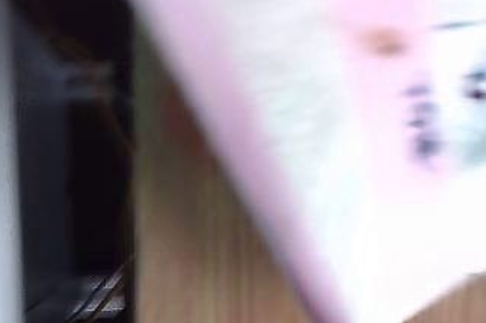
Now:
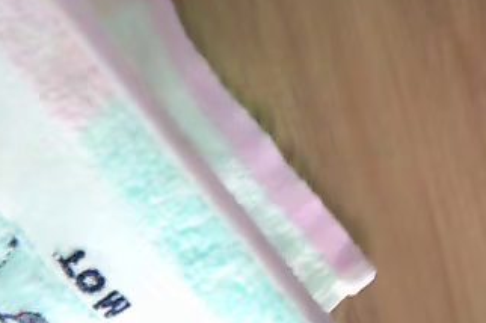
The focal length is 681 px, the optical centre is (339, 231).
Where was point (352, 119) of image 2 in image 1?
out of view
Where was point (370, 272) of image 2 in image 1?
out of view
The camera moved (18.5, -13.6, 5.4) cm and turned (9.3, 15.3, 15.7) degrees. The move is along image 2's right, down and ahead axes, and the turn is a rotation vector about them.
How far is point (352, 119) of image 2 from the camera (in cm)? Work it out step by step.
Match in image 1: out of view, so can't triangulate
Depth ~ 23.8 cm
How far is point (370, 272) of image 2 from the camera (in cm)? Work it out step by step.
Match in image 1: out of view, so can't triangulate
Depth ~ 22.9 cm
